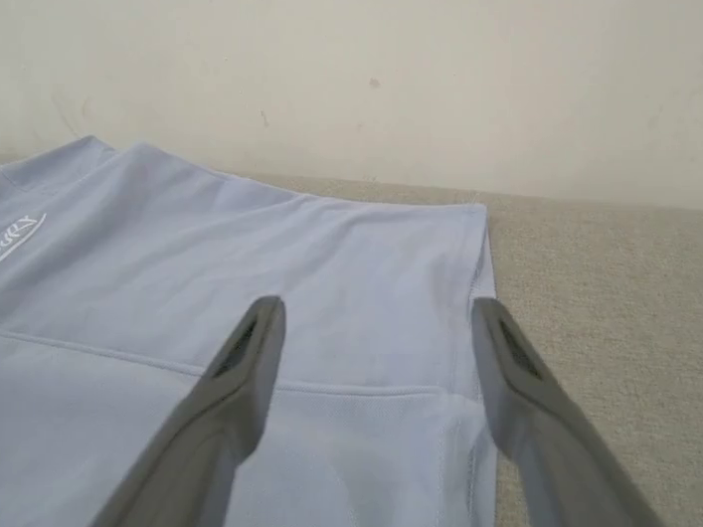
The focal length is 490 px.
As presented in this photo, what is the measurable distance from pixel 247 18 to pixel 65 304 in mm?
322

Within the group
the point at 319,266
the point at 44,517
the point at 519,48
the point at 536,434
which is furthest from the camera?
the point at 519,48

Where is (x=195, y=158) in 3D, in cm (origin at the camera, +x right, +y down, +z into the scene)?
(-19.1, -12.9, 60.9)

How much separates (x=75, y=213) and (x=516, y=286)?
1.006ft

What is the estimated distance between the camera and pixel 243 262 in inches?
12.93

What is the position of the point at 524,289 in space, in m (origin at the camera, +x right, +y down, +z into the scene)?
(0.108, 0.017, 0.303)

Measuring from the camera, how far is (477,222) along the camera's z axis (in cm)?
35.1

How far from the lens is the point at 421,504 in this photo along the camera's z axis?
205mm

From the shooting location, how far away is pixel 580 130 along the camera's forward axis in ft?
1.54

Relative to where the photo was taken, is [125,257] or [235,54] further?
[235,54]

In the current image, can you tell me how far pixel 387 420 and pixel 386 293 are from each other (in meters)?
0.09

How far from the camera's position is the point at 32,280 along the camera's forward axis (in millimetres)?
320

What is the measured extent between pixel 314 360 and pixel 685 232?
0.30 m

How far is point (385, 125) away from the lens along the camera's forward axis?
0.52 meters

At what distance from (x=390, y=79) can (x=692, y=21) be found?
0.873ft

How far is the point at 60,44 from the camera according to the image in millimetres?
545

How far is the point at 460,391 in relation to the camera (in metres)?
0.24

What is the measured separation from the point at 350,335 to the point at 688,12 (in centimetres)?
38.7

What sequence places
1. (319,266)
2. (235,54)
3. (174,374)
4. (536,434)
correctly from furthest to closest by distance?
(235,54)
(319,266)
(174,374)
(536,434)

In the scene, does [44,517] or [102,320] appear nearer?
[44,517]

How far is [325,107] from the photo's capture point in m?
0.52

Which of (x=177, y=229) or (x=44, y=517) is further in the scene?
(x=177, y=229)

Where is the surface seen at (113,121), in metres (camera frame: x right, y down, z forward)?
(-0.287, -0.171, 0.601)
